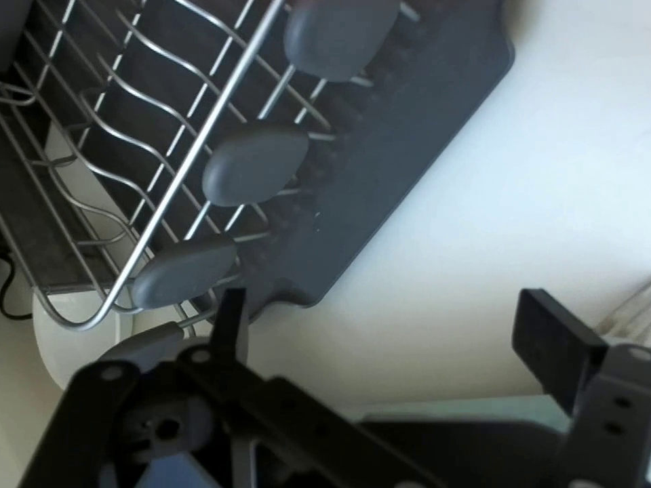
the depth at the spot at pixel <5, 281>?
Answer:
21.1 inches
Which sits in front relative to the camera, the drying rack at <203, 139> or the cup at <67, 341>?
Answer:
the drying rack
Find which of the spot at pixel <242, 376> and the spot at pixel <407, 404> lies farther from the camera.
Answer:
the spot at pixel <407, 404>
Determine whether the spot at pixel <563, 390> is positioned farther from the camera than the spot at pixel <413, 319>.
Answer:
nope
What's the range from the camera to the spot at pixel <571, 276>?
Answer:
9.4 inches
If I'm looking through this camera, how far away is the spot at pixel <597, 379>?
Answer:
4.0 inches
